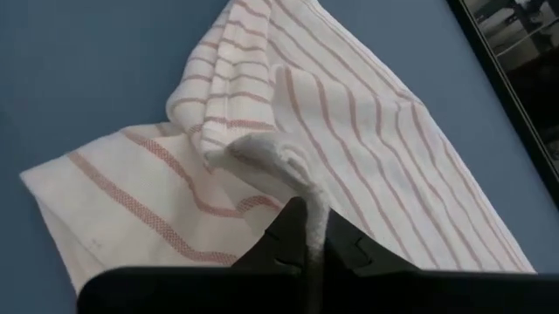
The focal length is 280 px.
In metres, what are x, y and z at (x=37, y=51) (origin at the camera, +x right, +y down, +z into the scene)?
(-0.202, -0.089, 0.233)

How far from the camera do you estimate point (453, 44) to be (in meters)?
0.518

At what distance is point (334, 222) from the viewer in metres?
0.081

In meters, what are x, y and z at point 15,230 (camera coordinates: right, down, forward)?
(-0.184, 0.050, 0.195)

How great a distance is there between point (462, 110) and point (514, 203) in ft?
0.544

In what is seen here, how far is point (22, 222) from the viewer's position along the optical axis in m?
0.197

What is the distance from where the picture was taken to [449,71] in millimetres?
483

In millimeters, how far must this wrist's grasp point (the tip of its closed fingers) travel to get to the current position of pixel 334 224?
30

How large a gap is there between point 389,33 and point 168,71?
1.148 ft

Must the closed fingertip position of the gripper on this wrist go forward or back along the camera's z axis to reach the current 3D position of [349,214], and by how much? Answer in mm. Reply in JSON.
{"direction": "forward", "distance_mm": 163}

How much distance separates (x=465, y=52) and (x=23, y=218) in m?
0.664

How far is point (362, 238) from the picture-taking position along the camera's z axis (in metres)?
0.071

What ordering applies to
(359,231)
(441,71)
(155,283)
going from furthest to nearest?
(441,71) → (359,231) → (155,283)

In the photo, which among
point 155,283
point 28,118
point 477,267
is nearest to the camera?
point 155,283

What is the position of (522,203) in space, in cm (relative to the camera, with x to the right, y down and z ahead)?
(38.8, 7.3, 44.9)

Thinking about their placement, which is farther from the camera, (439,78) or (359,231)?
(439,78)

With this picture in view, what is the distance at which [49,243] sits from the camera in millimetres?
200

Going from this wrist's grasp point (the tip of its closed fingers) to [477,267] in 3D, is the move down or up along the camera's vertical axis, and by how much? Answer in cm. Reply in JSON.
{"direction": "down", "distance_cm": 11.4}

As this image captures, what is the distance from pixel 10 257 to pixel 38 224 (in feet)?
0.080

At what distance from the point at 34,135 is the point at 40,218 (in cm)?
6.4

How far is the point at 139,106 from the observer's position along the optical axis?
25.5 cm

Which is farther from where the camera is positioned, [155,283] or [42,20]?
[42,20]

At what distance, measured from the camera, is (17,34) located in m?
0.231

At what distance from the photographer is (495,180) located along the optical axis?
439 mm

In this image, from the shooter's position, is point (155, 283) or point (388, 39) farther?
point (388, 39)

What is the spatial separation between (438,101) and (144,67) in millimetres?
417

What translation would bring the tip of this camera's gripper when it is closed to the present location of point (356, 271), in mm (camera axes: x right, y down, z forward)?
(5, 4, -52)
